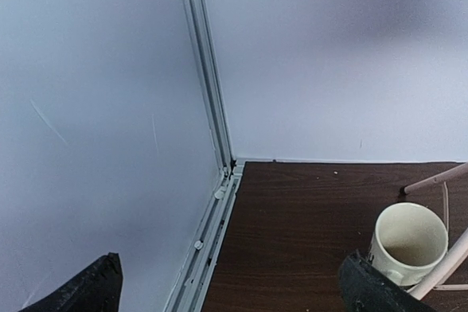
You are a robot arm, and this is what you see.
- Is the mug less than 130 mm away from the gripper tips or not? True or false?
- false
